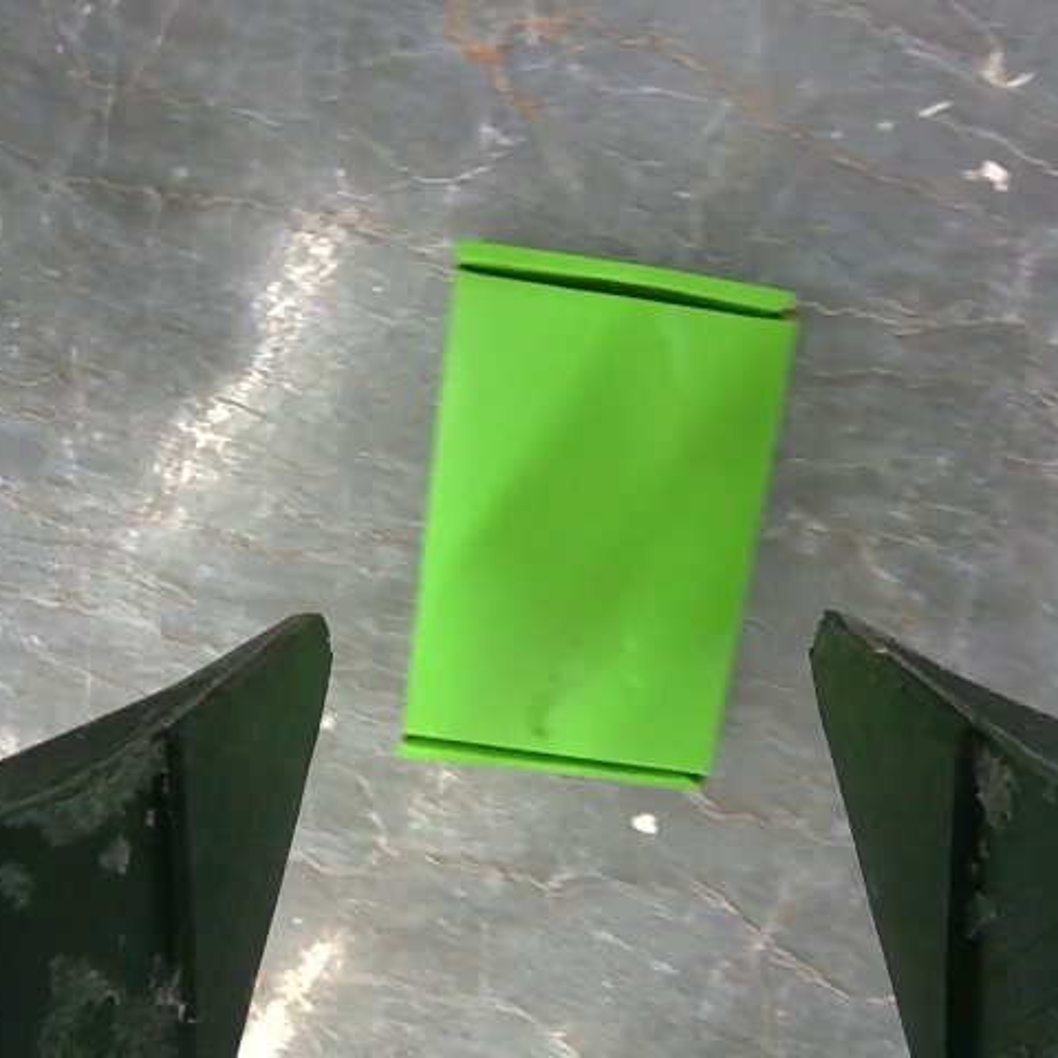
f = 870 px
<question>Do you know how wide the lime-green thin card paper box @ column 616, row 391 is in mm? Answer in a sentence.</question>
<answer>The lime-green thin card paper box @ column 616, row 391 measures 80 mm across.</answer>
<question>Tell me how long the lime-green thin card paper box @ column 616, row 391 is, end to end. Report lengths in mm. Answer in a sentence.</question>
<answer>The true length of the lime-green thin card paper box @ column 616, row 391, not its pixel size, is 128 mm.</answer>
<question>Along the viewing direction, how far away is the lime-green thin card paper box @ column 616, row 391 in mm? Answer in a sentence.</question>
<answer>By my estimate, the lime-green thin card paper box @ column 616, row 391 is 203 mm from the camera.</answer>
